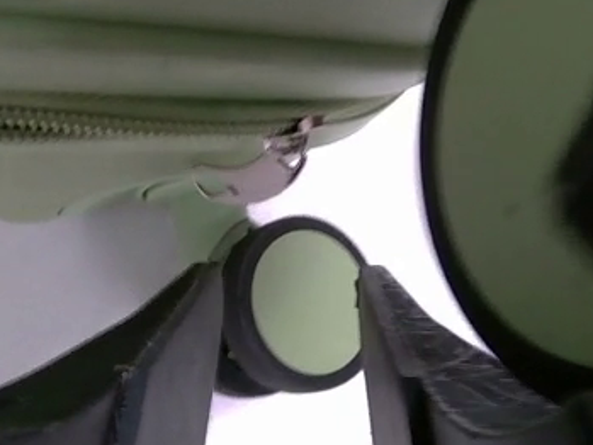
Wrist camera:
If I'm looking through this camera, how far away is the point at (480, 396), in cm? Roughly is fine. About 8 cm.
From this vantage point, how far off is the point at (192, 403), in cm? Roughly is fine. About 12 cm.
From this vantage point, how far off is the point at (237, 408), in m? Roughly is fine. About 0.24 m.
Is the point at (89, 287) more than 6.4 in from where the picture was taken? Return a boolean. True
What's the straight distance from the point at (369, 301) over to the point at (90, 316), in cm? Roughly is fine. About 14 cm.
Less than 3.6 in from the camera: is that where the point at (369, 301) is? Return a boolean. False
